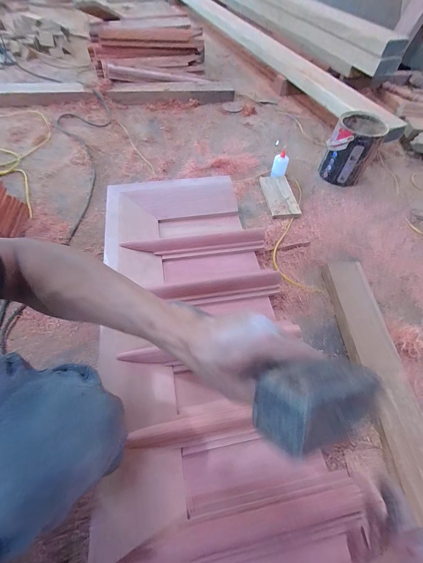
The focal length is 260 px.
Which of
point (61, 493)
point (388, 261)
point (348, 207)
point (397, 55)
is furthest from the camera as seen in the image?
point (397, 55)

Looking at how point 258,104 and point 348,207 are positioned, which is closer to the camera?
point 348,207

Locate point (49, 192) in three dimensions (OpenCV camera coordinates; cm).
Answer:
(-58.7, -32.3, 93.0)

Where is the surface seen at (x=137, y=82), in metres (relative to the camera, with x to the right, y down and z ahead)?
(-0.388, -1.043, 1.341)

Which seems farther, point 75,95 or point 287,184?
point 75,95

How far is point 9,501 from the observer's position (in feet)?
0.621

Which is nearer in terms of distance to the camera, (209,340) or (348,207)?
(209,340)

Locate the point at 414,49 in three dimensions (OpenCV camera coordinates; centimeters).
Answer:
(120.8, -138.1, 152.4)

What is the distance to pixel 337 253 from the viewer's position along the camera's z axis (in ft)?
2.736

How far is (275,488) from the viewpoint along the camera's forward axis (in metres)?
0.425

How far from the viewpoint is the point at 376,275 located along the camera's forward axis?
0.788m

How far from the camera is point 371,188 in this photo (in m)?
1.050

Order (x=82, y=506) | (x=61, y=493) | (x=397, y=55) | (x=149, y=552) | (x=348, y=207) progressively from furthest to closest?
1. (x=397, y=55)
2. (x=348, y=207)
3. (x=82, y=506)
4. (x=149, y=552)
5. (x=61, y=493)

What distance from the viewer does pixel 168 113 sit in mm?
1324

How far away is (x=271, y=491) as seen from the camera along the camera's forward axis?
0.421 meters

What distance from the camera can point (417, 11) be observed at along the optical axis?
1402 mm

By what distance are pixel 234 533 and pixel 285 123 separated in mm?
1578

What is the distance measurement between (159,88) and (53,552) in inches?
67.75

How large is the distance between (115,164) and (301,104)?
3.799 ft

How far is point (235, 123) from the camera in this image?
4.231 ft

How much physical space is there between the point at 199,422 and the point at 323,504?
22.7 centimetres

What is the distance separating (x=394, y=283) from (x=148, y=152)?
1050 millimetres

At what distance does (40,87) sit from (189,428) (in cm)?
161.3
